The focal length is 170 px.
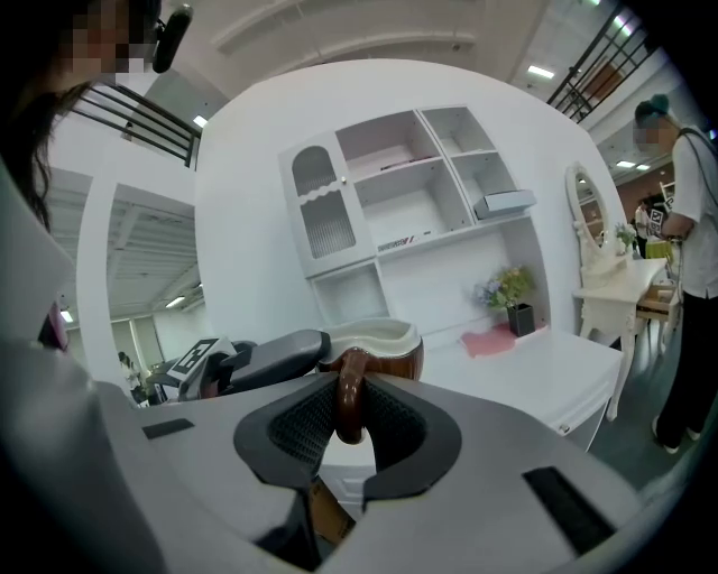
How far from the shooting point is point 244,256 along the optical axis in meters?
1.032

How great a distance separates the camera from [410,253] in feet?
2.654

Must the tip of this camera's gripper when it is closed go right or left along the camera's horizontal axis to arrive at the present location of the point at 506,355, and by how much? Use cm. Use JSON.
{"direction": "right", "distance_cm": 59.6}

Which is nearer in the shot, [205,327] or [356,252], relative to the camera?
[356,252]

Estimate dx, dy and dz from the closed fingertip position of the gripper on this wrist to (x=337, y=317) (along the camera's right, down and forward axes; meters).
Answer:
(-0.092, 0.100, 0.718)

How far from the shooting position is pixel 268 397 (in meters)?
0.068

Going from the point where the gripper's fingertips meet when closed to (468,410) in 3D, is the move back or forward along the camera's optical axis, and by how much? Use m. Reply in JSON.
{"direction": "back", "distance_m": 0.053}

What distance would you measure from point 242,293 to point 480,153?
1557mm

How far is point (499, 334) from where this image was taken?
2.114ft

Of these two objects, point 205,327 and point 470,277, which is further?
point 205,327

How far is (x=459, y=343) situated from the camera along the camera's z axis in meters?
0.760

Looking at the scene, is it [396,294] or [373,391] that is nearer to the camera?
[373,391]

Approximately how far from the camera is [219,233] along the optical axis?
1.081 metres

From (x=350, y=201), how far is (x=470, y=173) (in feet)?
2.170

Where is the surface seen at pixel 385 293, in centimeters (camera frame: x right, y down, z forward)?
(10.6, 2.3, 63.0)

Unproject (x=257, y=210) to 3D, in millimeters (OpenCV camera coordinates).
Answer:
(-675, -521, 995)

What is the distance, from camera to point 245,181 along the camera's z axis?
1012mm

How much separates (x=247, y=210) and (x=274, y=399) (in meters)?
1.338

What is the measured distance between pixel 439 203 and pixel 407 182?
20.4 centimetres

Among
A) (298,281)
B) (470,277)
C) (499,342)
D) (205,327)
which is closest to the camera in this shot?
(499,342)

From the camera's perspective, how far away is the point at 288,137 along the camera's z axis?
3.037 ft

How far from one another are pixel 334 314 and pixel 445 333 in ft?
1.906

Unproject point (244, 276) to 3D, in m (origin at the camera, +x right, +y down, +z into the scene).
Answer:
(-0.776, -0.073, 1.038)

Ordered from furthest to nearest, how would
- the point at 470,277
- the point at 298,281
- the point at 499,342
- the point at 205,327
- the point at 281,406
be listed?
the point at 205,327 > the point at 298,281 > the point at 470,277 > the point at 499,342 > the point at 281,406

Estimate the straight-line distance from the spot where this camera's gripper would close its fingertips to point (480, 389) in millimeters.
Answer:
581

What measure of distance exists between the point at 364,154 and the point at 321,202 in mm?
499

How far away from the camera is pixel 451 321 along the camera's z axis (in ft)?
2.653
